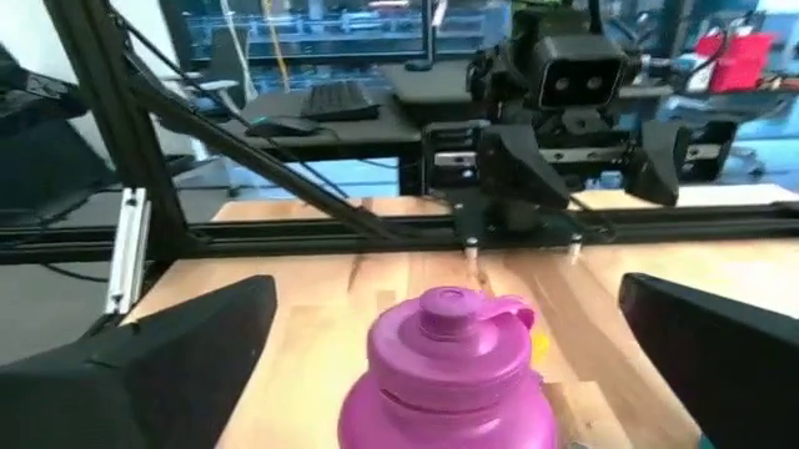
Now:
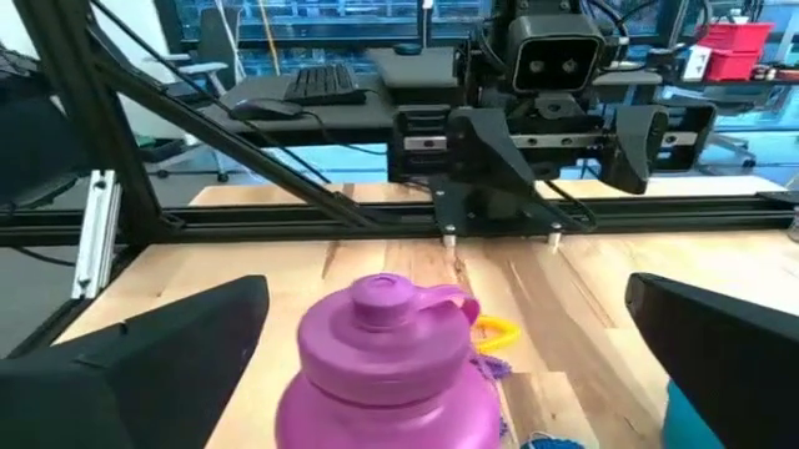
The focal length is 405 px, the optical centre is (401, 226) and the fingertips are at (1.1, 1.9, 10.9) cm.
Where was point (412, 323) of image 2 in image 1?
[477, 333]
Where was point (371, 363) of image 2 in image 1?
[439, 371]
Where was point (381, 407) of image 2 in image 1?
[444, 414]
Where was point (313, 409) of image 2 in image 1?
[377, 418]
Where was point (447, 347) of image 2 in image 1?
[511, 356]
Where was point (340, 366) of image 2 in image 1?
[409, 372]
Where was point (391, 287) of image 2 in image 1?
[459, 298]
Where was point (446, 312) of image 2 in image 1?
[506, 322]
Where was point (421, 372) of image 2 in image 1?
[487, 380]
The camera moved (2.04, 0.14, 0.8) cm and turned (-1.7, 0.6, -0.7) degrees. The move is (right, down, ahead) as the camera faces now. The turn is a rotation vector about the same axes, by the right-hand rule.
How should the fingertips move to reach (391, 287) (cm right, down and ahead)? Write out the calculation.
Match in image 1: (459, 298)
Lens distortion: small
With the camera's turn undone = (459, 298) rotated by (1.7, -0.6, 0.7) degrees = (454, 286)
Disparity in x = 454 − 391 = 63 px
Pixels from centre = 454 − 401 = 53 px
Depth = (focal length × move right − pixels from centre × move ahead) / disparity = (405 × 2.04 − 53 × 0.8) / 63 = (826.2 − 42.4) / 63 = 783.8 / 63 = 12.4 cm
Right of the camera = (x − centre x) × depth / focal length = (391 − 401) × 12.4 / 405 = -0.3 cm
Down from the camera = (y − centre y) × depth / focal length = (287 − 226) × 12.4 / 405 = 1.9 cm
Offset = (right, down, depth) − fingertips = (-0.3, 1.9, 12.4) − (1.1, 1.9, 10.9) = (-1.4, 0.0, 1.5) cm
Is that point where the fingertips would close? maybe
